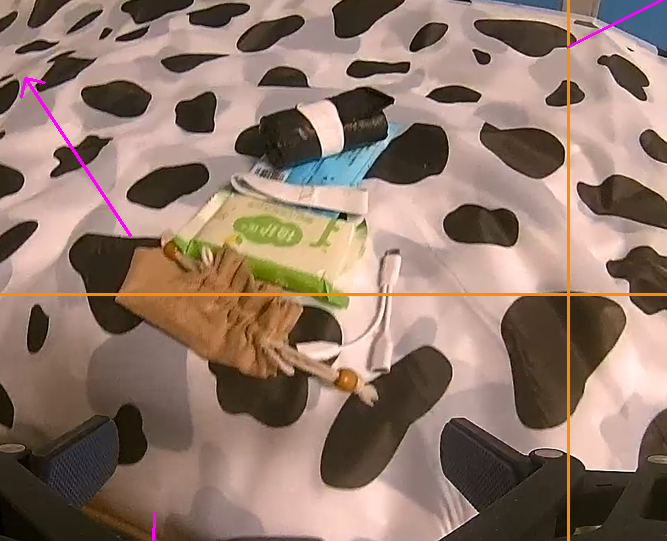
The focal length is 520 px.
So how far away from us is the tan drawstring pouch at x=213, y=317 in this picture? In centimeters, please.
27.3

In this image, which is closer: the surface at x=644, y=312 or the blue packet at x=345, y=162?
surface at x=644, y=312

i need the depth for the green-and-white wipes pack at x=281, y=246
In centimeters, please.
30.1

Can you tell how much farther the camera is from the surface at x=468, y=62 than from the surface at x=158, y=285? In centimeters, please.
17.7

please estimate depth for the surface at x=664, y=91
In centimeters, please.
44.2

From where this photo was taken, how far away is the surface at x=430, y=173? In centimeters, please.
36.7

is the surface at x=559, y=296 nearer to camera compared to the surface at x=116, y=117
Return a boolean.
true

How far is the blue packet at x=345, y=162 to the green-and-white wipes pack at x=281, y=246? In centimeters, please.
10.1

